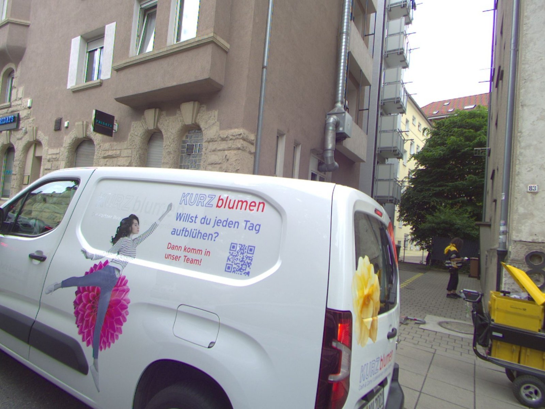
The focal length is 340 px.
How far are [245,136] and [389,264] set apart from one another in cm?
601

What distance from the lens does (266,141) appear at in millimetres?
8510

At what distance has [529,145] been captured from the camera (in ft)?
16.3

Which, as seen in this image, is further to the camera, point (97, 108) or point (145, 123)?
point (97, 108)

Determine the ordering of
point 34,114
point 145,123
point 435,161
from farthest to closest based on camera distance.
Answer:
point 435,161 > point 34,114 > point 145,123

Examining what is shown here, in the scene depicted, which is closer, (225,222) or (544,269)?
(225,222)

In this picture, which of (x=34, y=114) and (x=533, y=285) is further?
(x=34, y=114)

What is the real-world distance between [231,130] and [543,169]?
5736 millimetres

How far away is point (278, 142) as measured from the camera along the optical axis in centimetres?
924

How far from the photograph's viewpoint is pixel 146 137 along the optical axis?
963cm

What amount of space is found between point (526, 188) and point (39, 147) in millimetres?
15177

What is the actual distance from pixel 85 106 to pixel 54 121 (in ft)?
6.51

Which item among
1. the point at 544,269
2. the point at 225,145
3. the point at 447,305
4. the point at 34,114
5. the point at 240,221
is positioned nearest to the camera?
the point at 240,221

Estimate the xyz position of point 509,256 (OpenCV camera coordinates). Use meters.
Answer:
(3.69, 0.79, 5.33)

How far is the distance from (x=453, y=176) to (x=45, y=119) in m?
23.4

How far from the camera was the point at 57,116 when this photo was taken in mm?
12037

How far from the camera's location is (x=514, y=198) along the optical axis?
17.5 ft

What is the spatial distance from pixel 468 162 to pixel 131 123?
20059 millimetres

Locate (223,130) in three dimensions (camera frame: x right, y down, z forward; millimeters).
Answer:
(-1165, -1676, 7940)

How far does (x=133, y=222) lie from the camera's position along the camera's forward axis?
2.15 m

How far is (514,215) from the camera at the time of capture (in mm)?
5202

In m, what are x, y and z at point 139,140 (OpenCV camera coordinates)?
(-3.83, -1.75, 9.58)

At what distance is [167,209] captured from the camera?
6.87 feet
